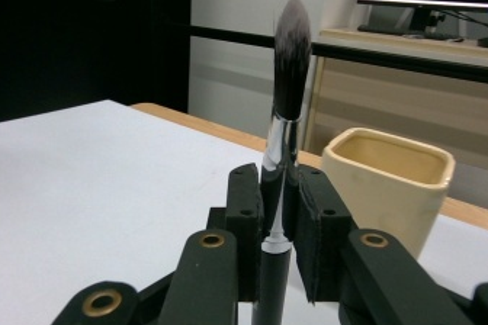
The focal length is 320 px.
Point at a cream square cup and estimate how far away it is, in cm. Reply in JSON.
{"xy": [375, 157], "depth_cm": 26.9}
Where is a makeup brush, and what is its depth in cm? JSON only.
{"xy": [275, 279], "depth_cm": 9.2}
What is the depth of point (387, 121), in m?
1.345
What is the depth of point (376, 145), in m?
0.265
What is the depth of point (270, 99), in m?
1.599
